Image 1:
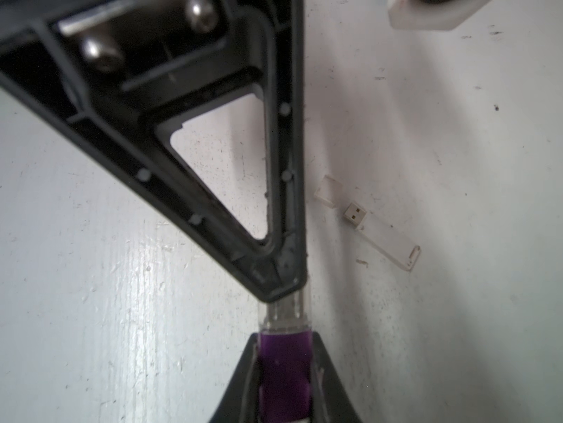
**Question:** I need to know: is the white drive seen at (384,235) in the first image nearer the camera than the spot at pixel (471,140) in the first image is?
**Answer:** yes

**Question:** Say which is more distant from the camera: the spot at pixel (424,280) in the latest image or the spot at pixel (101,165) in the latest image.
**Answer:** the spot at pixel (424,280) in the latest image

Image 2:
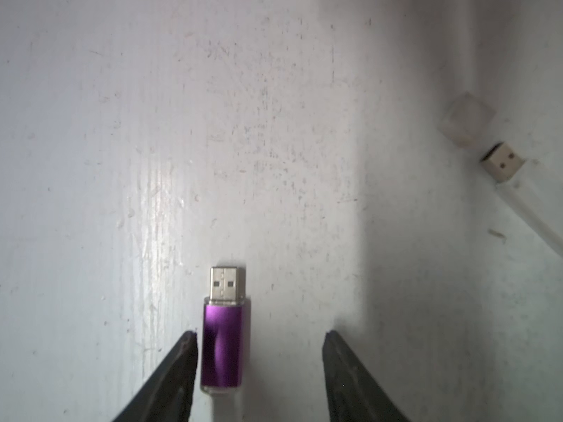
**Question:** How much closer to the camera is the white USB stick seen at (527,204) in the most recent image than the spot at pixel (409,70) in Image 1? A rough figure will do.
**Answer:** 4 in

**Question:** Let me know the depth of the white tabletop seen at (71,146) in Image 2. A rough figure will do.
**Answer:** 4 in

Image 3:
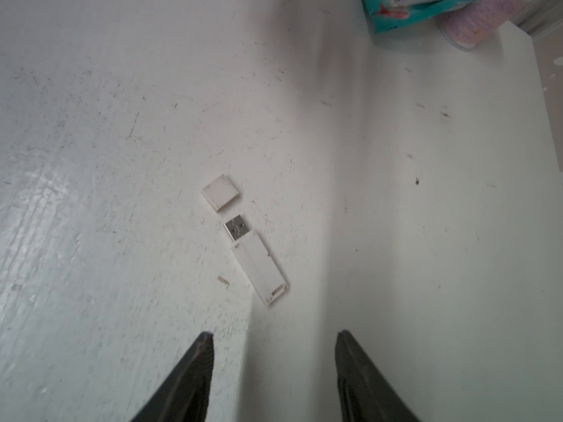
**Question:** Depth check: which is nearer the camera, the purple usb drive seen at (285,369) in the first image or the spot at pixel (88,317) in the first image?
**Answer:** the purple usb drive seen at (285,369) in the first image

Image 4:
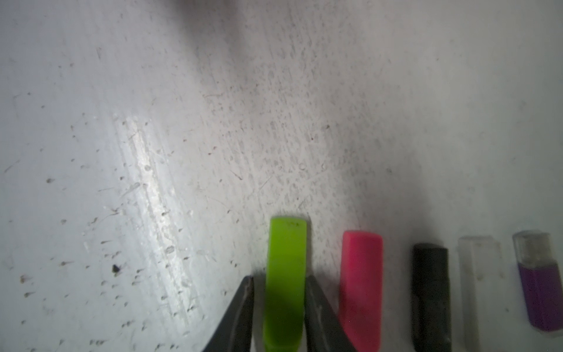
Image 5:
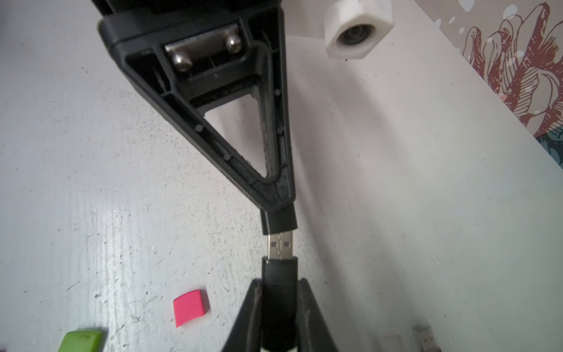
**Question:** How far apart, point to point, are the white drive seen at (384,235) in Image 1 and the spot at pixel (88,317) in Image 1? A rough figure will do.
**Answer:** 7 in

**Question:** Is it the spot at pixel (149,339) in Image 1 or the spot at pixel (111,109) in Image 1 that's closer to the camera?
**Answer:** the spot at pixel (111,109) in Image 1

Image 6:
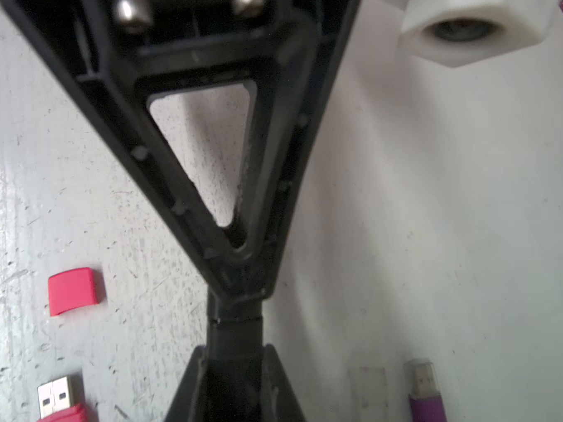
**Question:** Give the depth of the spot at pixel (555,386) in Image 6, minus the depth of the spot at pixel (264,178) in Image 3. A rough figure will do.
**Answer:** 2 in

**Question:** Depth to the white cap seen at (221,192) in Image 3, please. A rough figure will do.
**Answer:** 6 in

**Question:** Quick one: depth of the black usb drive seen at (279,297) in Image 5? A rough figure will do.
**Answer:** 4 in

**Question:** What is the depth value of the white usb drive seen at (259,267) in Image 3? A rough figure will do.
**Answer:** 6 in

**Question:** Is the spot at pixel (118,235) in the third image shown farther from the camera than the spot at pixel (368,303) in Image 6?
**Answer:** no

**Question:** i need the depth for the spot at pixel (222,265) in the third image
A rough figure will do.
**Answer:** 6 in

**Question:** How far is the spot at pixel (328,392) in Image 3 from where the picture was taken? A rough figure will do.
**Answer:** 6 in

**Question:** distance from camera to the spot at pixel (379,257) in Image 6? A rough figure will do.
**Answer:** 8 in

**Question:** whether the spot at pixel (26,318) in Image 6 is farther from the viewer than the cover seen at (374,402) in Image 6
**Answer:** no

